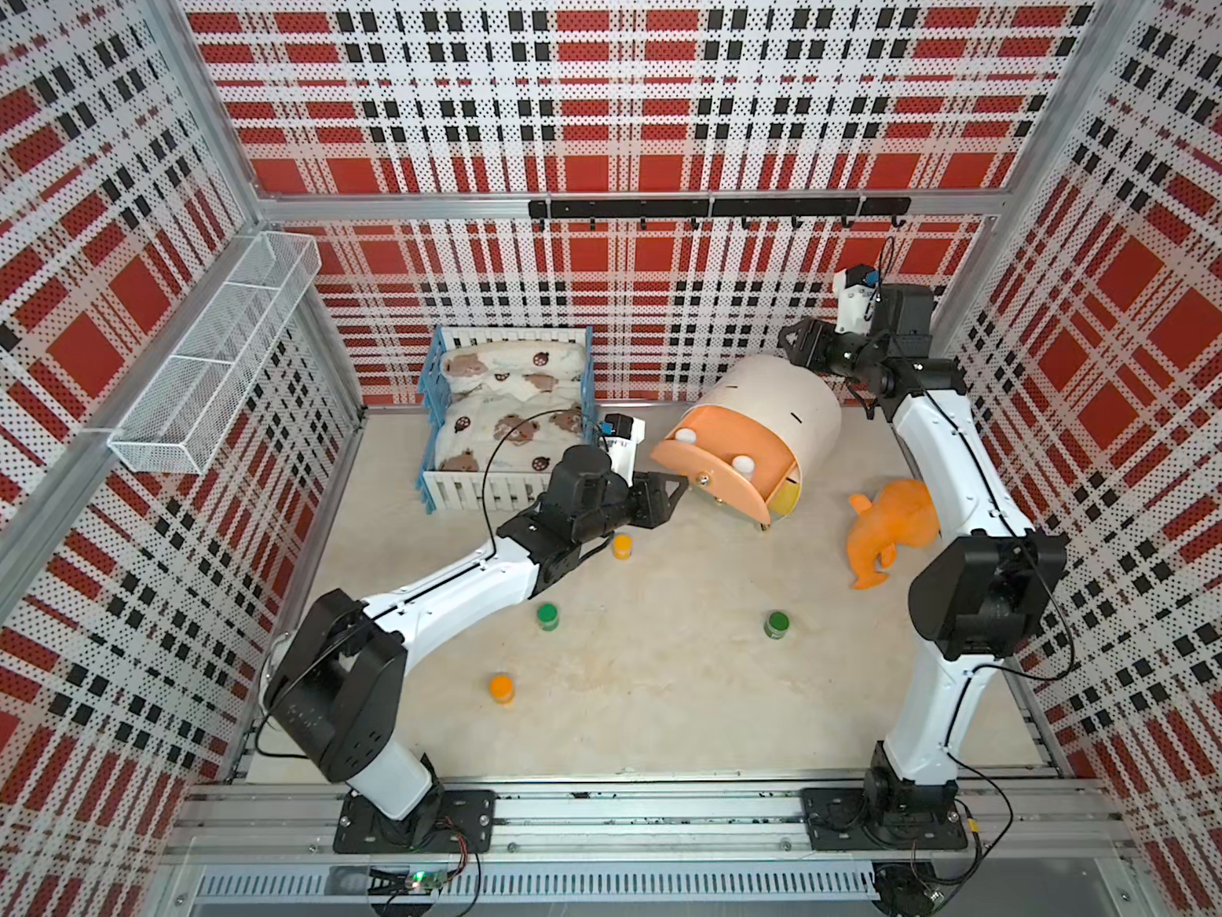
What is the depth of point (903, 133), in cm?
84.9
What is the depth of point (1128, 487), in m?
0.731
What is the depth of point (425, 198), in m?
0.920
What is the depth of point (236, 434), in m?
0.889
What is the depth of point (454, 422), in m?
1.087
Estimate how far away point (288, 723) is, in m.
0.459
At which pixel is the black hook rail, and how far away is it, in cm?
(692, 208), 89.8 cm
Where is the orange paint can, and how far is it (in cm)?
(500, 688), 83.4 cm
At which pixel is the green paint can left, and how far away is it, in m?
(547, 616), 0.901 m
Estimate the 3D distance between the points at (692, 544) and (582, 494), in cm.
44.0
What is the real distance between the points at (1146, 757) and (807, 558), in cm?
47.6
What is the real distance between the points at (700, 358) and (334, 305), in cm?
73.5
